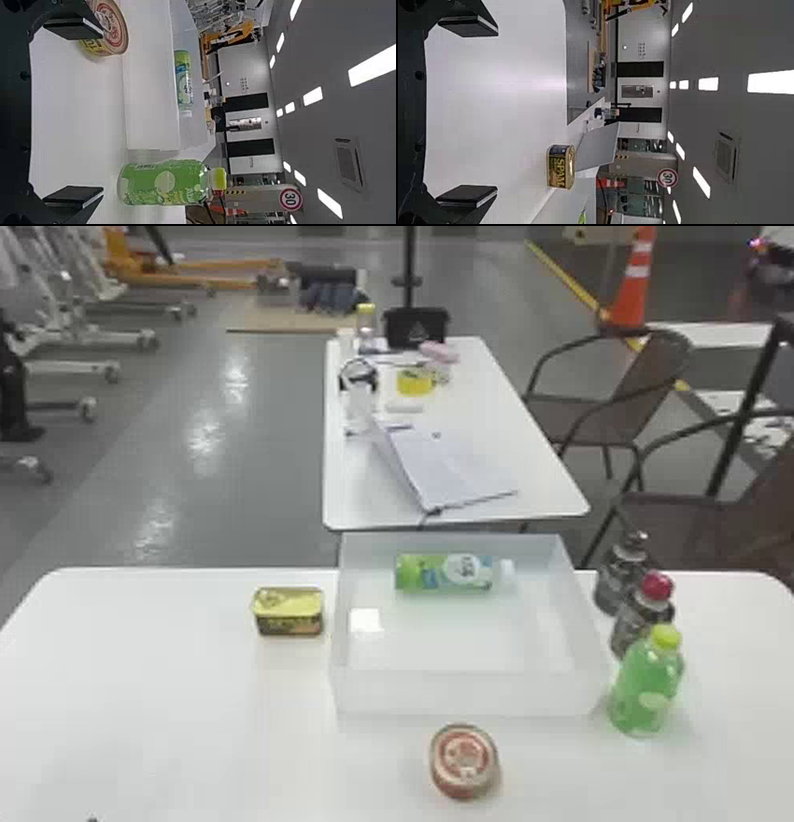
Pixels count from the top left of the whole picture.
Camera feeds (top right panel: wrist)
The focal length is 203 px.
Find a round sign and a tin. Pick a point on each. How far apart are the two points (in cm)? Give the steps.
Round sign: at (667, 178), depth ≈ 465.1 cm
Tin: at (560, 166), depth ≈ 44.9 cm
Gap across the image ≈ 224.4 cm
Depth gap = 465.1 − 44.9 = 420.2 cm
Straight-line distance = √(gap across the image² + depth gap²) = √(224.4² + 420.2²) = 476.4 cm
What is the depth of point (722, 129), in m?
3.911
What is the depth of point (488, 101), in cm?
26.6
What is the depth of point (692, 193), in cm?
538.0
